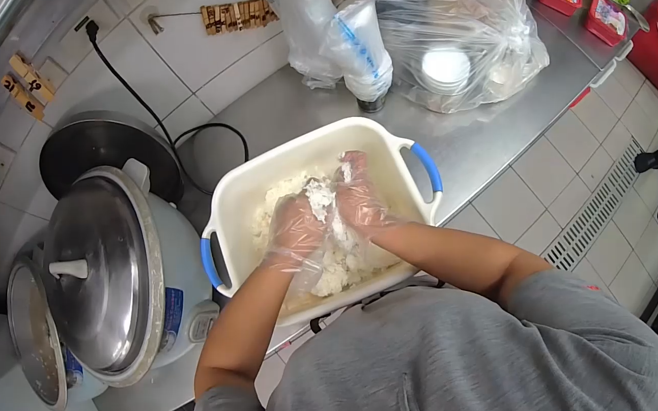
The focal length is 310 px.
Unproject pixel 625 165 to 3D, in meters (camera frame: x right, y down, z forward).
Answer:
(1.763, -0.190, 1.239)

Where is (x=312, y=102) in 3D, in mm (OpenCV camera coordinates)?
(-52, -288, 857)

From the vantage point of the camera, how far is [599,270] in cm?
119.1

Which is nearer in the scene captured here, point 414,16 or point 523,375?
point 523,375

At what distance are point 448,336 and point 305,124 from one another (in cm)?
77.5

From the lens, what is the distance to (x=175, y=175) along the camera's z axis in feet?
2.492

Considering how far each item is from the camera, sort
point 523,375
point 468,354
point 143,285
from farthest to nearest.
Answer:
point 143,285
point 468,354
point 523,375

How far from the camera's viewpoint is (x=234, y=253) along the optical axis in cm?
57.7

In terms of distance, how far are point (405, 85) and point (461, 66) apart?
0.141 m

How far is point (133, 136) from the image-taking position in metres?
0.782

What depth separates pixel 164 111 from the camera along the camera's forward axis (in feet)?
2.339

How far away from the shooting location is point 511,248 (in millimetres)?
347

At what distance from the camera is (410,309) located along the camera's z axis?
28.8 cm

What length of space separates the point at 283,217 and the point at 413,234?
0.193 metres

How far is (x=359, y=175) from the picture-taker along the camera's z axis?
0.485 metres

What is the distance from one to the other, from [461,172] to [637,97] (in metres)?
2.058

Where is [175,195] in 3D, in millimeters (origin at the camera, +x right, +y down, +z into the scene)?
(-423, -16, 780)

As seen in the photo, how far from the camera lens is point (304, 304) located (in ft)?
1.973

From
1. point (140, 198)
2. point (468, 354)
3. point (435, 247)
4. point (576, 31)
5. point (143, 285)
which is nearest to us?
point (468, 354)

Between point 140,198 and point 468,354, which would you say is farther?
point 140,198

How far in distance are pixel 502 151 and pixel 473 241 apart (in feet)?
1.385

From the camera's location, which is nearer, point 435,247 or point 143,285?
point 435,247

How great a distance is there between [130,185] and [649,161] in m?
2.441
